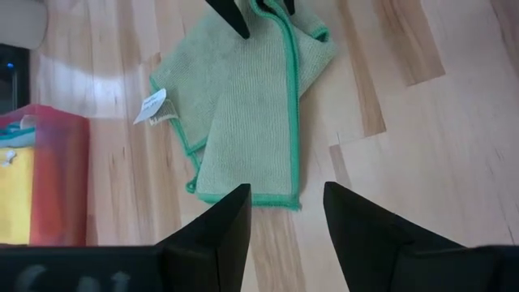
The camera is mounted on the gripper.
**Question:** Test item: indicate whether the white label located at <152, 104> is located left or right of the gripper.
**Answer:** Left

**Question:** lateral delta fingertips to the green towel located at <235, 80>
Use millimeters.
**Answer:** 34mm to the left

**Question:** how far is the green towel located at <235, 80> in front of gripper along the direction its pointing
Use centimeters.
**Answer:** 13.9cm

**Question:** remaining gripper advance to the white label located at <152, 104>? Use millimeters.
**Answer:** 187mm

